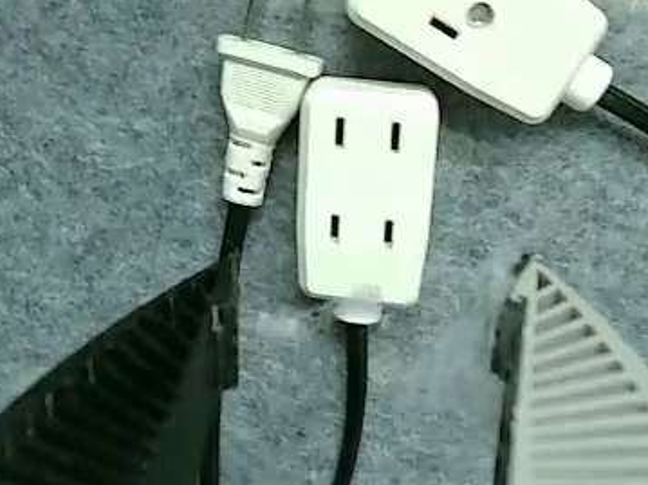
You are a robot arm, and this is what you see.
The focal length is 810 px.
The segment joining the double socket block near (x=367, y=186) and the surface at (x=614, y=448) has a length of 9.4 centimetres.
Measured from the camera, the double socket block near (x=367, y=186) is 17.9 centimetres away.
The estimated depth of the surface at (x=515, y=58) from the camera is 16.7 centimetres.
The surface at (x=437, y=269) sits 19.9 centimetres from the camera.
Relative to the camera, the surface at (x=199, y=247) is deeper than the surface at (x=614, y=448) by 11.3 centimetres.
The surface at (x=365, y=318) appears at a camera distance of 19.3 centimetres.
